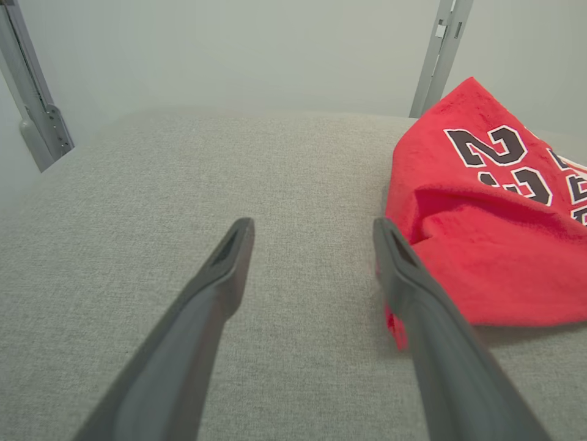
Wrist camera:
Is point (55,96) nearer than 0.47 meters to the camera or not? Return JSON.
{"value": false}

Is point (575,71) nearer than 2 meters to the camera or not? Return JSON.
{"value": true}

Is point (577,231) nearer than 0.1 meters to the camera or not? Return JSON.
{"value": false}

